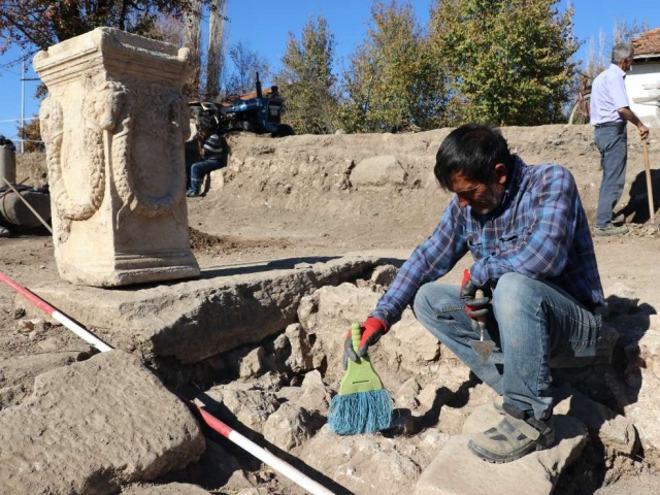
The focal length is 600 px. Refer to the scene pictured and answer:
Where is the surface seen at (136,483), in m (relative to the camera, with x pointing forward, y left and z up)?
(2.10, 0.66, -0.81)

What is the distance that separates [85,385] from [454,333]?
1476 mm

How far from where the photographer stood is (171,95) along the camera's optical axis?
3.61 m

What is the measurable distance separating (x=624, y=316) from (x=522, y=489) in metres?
1.51

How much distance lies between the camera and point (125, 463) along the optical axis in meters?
2.08

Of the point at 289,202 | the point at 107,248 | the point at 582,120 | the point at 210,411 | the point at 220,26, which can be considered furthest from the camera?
the point at 220,26

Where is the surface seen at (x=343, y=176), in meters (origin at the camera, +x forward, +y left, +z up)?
(9.44, -0.22, 1.11)

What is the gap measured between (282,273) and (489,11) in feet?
42.5

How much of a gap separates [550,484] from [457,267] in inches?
128

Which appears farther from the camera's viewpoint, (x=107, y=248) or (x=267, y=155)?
(x=267, y=155)

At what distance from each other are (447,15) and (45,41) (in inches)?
418

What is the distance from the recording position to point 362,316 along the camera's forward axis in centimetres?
339

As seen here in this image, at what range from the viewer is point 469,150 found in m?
2.19

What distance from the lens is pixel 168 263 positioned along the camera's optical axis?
11.7 ft

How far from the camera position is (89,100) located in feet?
10.8

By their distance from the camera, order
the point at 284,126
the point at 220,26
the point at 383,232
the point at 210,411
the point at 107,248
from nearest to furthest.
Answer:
the point at 210,411
the point at 107,248
the point at 383,232
the point at 284,126
the point at 220,26

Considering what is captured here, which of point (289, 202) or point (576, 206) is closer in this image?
point (576, 206)

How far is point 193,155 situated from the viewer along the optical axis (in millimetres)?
11561

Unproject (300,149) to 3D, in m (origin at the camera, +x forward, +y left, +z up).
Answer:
(10.38, 0.50, 1.69)

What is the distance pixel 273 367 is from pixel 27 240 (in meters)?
5.58

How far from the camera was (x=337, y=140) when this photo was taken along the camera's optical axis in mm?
10299

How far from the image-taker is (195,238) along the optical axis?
23.0ft

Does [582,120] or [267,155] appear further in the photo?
[582,120]
